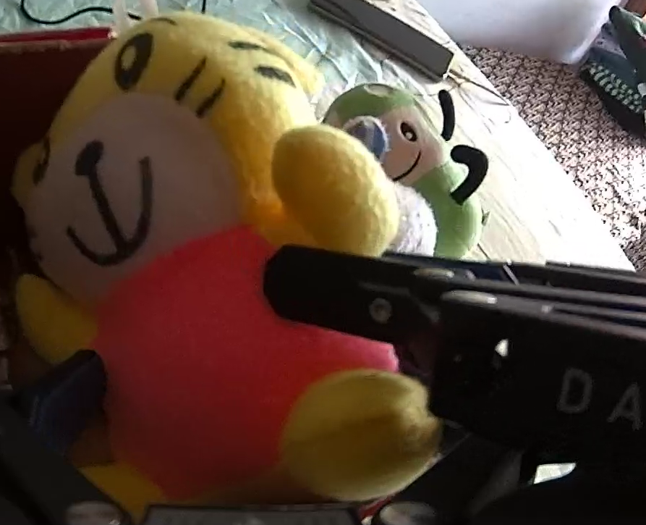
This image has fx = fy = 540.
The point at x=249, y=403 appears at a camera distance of 0.124 meters.
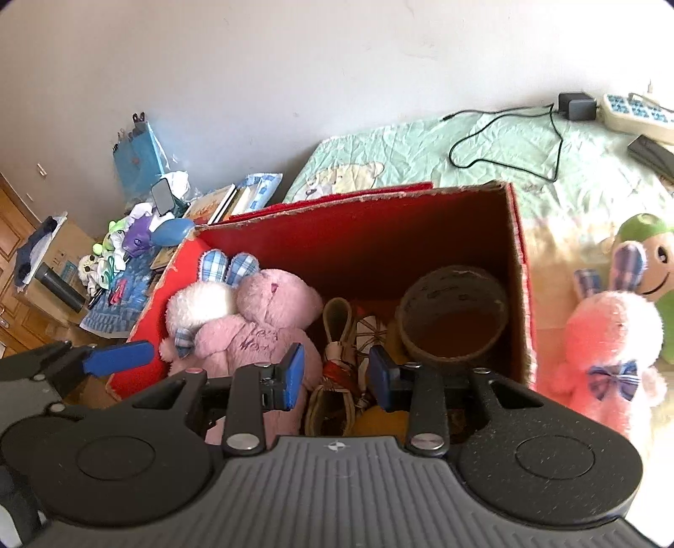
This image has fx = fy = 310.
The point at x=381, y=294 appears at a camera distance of 0.285 meters.
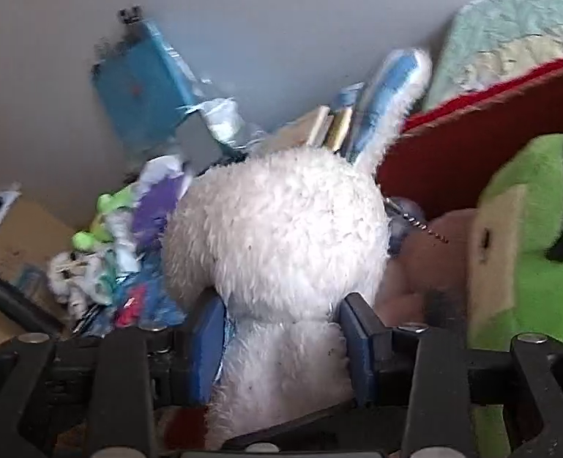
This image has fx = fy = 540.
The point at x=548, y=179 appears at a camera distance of 0.169 meters.
